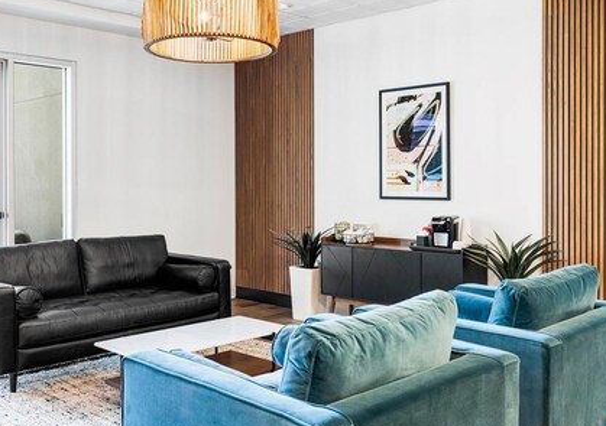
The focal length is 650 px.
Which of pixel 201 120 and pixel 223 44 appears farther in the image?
pixel 201 120

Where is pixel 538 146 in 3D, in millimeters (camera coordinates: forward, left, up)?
(4852, -1710, 485)

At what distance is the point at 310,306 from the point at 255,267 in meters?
1.12

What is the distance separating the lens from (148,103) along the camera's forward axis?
6176 mm

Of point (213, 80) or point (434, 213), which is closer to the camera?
point (434, 213)

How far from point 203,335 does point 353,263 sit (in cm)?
203

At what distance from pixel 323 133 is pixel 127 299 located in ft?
8.59

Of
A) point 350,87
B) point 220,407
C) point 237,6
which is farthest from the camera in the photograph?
point 350,87

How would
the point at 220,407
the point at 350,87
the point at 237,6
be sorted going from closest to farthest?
the point at 220,407
the point at 237,6
the point at 350,87

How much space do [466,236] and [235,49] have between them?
98.5 inches

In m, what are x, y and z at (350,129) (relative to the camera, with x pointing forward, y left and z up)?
(5.99, -0.43, 0.77)

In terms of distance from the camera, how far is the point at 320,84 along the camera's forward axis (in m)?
6.22

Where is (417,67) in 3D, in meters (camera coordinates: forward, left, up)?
(5.52, -0.95, 1.22)

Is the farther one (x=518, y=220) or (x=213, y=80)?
(x=213, y=80)

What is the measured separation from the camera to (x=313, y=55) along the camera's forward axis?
627cm

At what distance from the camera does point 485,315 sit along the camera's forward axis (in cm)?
315

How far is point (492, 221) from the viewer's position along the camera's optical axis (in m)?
5.11

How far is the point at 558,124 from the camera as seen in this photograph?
474 cm

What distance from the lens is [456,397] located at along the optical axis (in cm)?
202

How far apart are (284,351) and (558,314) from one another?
4.39 feet

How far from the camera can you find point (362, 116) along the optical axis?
19.4 ft

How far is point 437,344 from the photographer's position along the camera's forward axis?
7.00ft

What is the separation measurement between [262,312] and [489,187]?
245 centimetres
